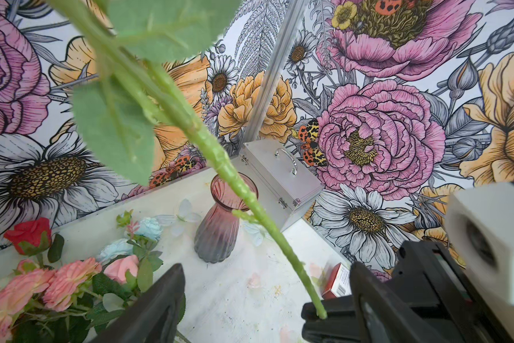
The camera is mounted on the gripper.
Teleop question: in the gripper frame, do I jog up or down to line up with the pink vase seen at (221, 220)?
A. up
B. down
B
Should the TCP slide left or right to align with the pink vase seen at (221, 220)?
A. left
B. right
A
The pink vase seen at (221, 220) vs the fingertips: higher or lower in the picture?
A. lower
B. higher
B
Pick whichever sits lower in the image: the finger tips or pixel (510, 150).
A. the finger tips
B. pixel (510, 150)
A
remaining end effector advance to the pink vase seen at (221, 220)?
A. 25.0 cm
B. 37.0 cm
A
